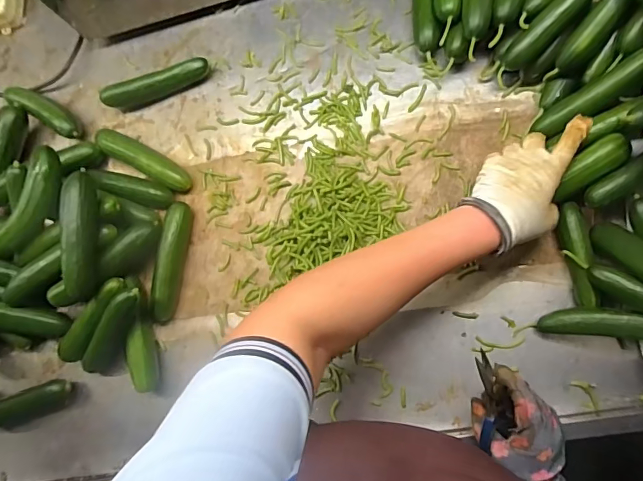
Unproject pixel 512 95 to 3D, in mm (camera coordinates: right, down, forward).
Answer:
(232, -174, 506)

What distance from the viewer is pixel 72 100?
2.042 ft

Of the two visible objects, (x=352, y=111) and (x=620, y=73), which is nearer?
(x=620, y=73)

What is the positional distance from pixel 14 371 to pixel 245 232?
1.153 ft

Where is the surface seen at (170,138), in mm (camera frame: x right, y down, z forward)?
(-195, -131, 585)

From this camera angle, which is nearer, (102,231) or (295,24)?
(102,231)

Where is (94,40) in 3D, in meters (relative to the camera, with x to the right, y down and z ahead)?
(-0.303, -0.268, 0.619)

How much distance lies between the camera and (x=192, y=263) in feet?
1.805

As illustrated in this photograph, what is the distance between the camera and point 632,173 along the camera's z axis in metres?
0.408

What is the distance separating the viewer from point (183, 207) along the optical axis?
1.773ft

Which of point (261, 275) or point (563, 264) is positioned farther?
point (261, 275)

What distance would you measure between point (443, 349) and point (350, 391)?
0.118 meters

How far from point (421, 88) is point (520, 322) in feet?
1.001

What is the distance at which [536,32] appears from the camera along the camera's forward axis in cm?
44.9

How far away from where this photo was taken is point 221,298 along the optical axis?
539mm

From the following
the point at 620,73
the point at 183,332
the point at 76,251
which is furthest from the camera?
the point at 183,332

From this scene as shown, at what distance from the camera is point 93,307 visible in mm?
509

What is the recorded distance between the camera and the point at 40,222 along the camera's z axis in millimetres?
536

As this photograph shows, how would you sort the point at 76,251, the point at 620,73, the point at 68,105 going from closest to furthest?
the point at 620,73 → the point at 76,251 → the point at 68,105

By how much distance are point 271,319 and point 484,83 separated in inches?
15.65

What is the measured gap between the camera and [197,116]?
1.912 ft

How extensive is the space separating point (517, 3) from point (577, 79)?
0.107 metres

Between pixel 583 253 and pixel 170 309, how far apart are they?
48.0 cm
